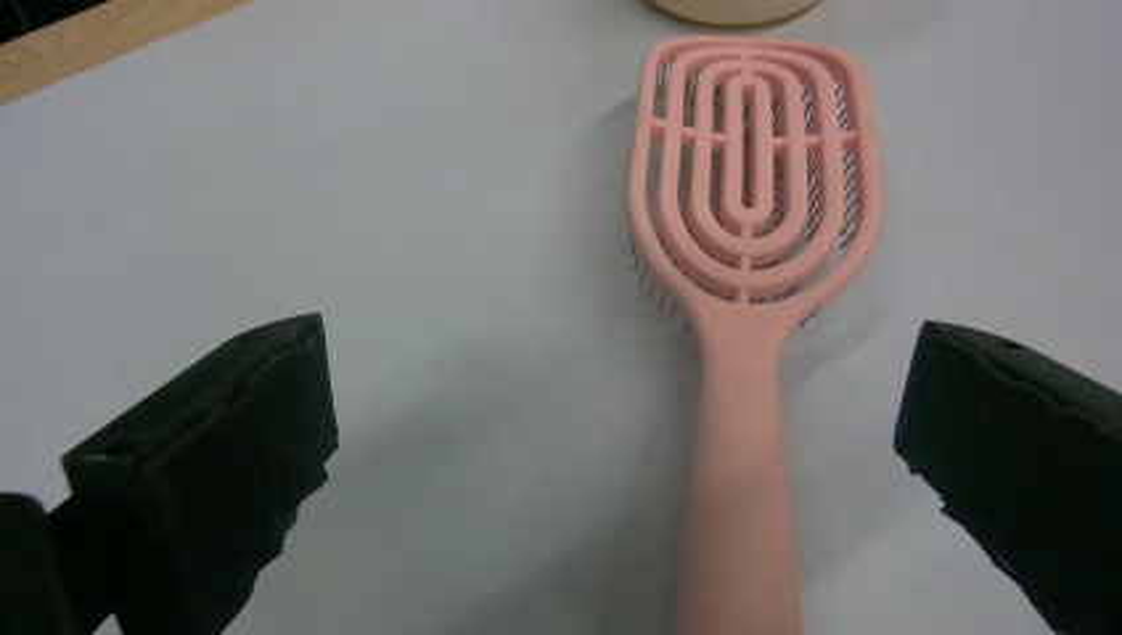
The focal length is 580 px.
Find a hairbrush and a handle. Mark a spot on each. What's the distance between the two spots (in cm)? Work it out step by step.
Hairbrush: at (752, 194), depth ~ 17.2 cm
Handle: at (736, 593), depth ~ 12.5 cm
Difference in the image plane ~ 9.9 cm
Depth difference = 17.2 - 12.5 = 4.7 cm
Total distance = sqrt(difference in the image plane**2 + depth difference**2) = sqrt(9.9**2 + 4.7**2) = 11.0 cm
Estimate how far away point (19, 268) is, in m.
0.227
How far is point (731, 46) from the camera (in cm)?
20.2
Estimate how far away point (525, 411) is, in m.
0.181
